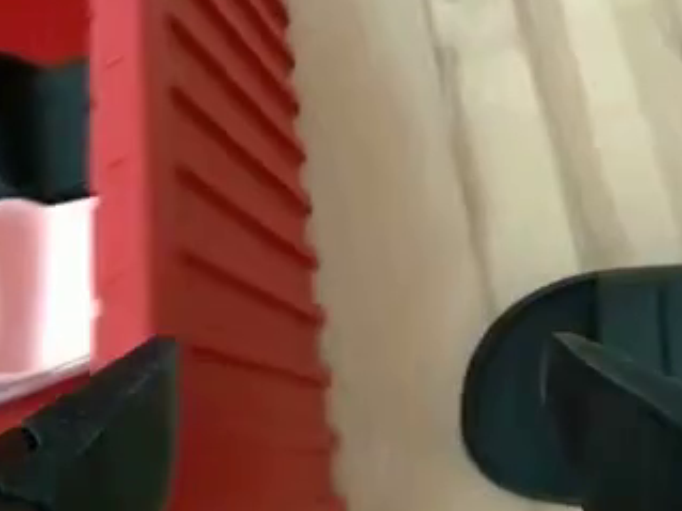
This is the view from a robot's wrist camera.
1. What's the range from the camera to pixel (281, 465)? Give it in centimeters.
26.4
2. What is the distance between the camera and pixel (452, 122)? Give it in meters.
0.377
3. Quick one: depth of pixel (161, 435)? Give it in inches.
3.5
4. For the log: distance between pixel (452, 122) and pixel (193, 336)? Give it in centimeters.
22.3
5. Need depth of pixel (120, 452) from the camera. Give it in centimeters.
7.6
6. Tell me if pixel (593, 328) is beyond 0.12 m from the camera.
Yes.
